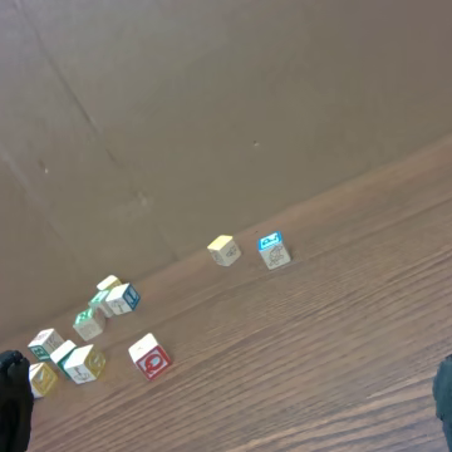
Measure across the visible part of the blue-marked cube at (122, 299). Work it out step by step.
Actual span ≈ 4.3 cm
Opposite edges: (112, 310), (134, 288)
Apparent span = √((134 - 112)² + (310 - 288)²) = 31 px
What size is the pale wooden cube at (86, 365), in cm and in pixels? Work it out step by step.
Actual span ≈ 4.0 cm
Opposite edges: (73, 352), (97, 376)
Apparent span = √((97 - 73)² + (376 - 352)²) = 34 px
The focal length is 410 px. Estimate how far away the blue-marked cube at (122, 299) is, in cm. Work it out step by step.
Distance from the camera = focal length · actual span / apparent span = 410 · 4.3 / 31 = 56.9 cm
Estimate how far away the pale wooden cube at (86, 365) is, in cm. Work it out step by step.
Distance from the camera = focal length · actual span / apparent span = 410 · 4.0 / 34 = 48.2 cm
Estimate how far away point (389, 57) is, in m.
0.555
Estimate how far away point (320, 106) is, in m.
0.578
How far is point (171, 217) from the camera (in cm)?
64.0
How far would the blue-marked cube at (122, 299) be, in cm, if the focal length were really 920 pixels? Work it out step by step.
Distance from the camera = focal length · actual span / apparent span = 920 · 4.3 / 31 = 127.6 cm
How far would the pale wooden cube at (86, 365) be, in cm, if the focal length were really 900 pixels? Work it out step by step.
Distance from the camera = focal length · actual span / apparent span = 900 · 4.0 / 34 = 105.9 cm
